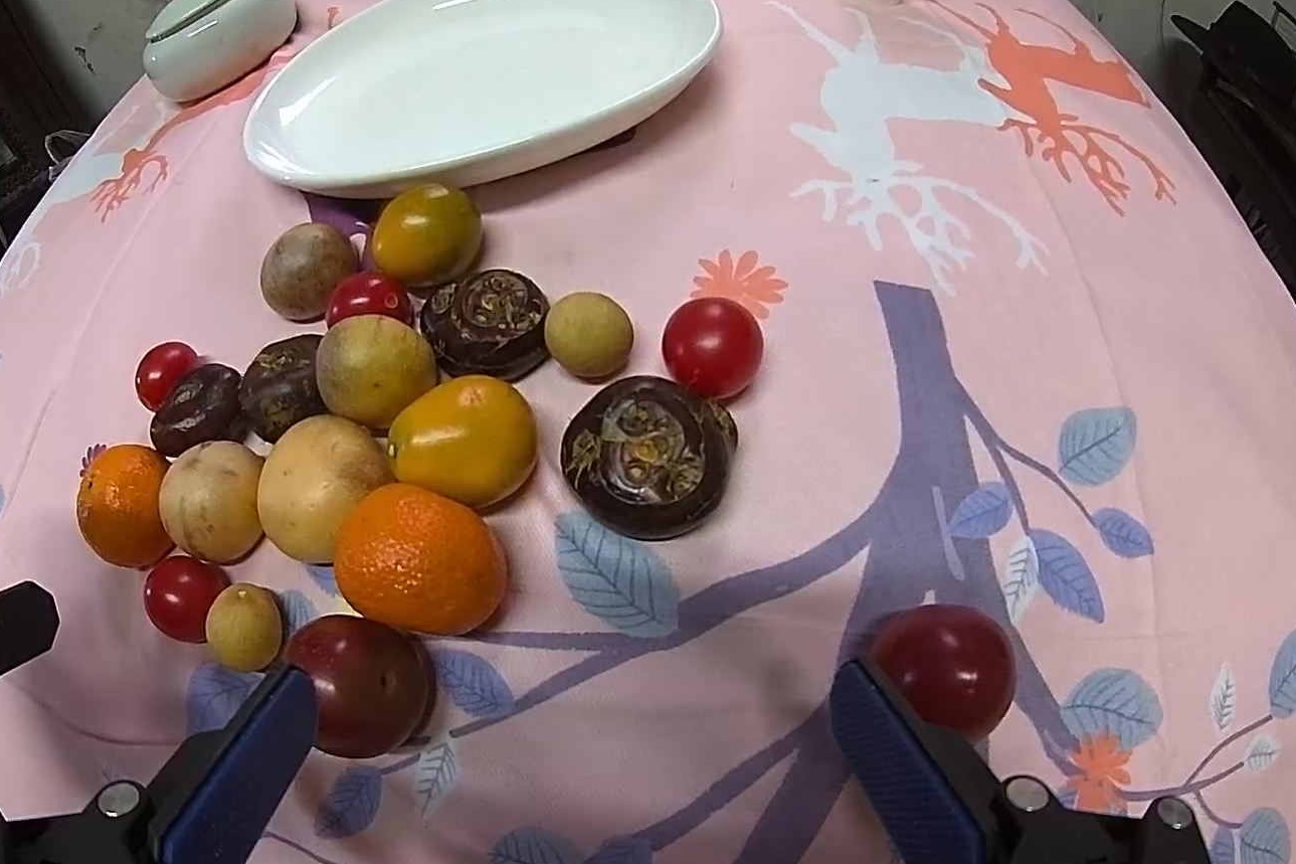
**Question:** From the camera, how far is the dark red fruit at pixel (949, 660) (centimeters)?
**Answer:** about 11.9 centimeters

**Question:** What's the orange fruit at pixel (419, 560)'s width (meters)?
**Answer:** about 0.045 meters

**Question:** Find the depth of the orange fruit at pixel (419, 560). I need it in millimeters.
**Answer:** about 145 millimeters

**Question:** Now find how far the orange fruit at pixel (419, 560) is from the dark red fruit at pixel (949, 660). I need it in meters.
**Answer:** about 0.127 meters

